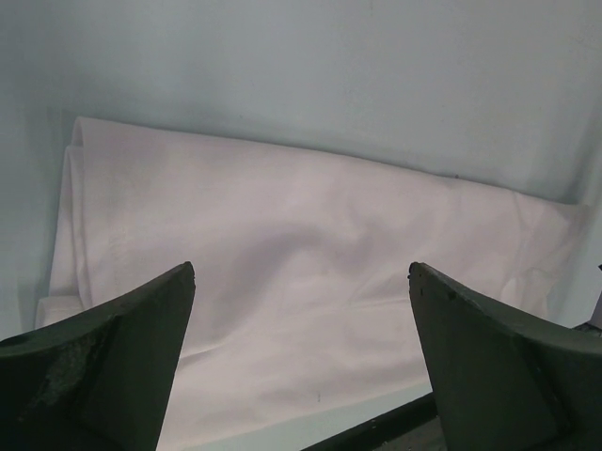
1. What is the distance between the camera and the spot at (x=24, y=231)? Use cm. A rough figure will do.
It's about 16 centimeters away.
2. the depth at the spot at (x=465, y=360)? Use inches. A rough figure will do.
Depth: 4 inches.
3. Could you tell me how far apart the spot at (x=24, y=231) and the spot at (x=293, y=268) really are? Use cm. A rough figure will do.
Estimated: 15 centimeters.
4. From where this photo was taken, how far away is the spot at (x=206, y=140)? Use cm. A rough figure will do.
Estimated at 19 centimeters.
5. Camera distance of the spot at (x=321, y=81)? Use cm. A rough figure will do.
Close to 22 centimeters.
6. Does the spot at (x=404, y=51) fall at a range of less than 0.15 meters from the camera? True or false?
False.
